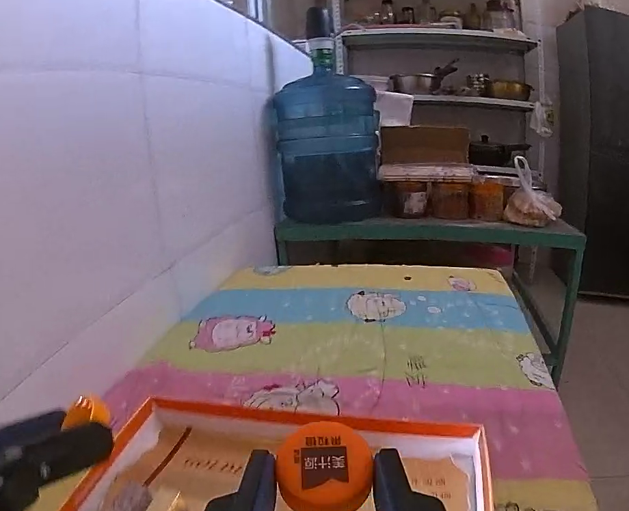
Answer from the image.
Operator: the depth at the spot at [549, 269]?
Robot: 215 cm.
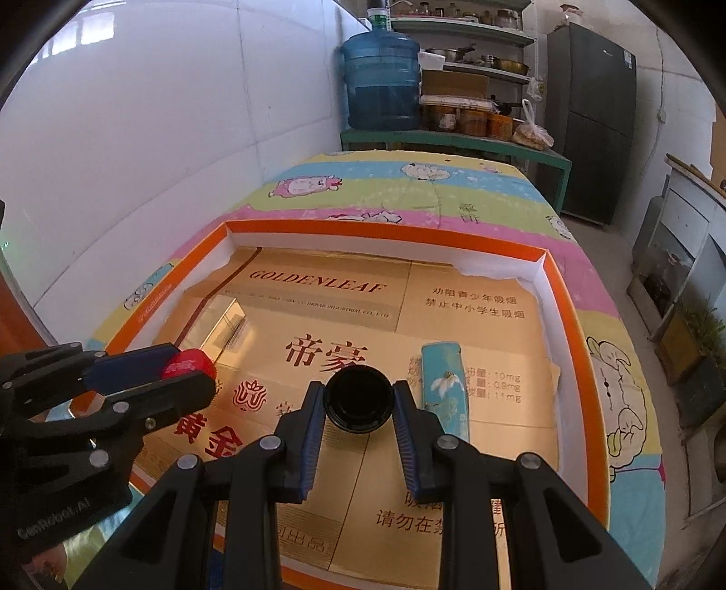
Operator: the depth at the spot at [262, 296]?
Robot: 20 cm.
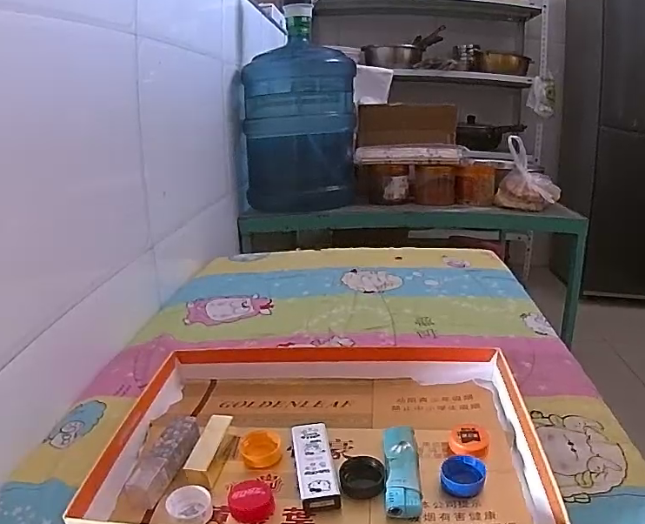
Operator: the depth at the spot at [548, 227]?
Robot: 117 cm.
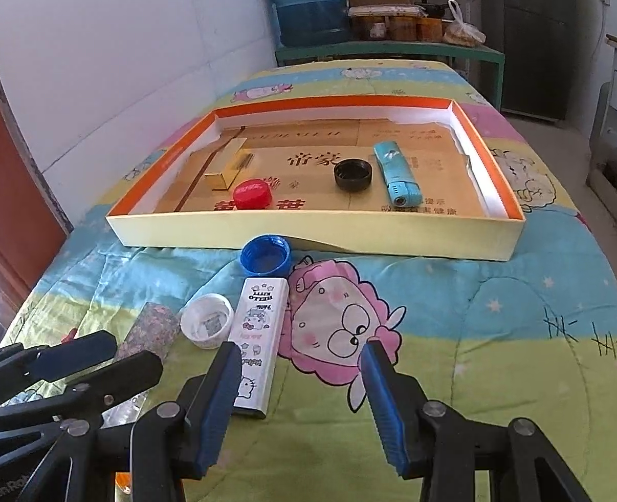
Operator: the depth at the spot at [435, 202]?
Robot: 22 cm.
